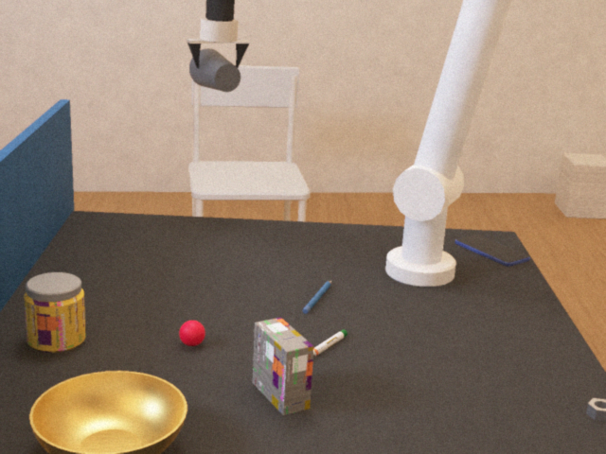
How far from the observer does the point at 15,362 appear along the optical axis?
4.306 ft

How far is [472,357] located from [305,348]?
336 millimetres

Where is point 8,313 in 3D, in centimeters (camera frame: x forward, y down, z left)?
(146.1, 14.2, 48.4)

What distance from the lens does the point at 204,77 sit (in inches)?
69.59

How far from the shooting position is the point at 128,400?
1.186 m

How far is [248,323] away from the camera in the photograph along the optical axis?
4.837 feet

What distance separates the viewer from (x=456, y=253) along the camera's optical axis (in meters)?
1.817

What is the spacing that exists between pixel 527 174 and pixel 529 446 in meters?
3.914

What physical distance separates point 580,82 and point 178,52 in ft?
7.044

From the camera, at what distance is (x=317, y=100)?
181.33 inches

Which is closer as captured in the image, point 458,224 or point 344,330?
point 344,330

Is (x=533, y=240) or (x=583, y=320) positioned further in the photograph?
(x=533, y=240)

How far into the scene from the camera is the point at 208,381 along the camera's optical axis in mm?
1291

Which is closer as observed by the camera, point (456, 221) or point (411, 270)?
point (411, 270)

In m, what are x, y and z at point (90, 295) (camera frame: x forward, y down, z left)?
(1.541, 0.119, 0.368)

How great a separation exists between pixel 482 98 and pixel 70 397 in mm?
3895

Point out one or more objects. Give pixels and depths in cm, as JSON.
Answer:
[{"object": "bowl", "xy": [109, 414], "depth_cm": 117.5}, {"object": "box", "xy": [282, 365], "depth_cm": 119.8}]

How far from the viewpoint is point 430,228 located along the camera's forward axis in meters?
1.635
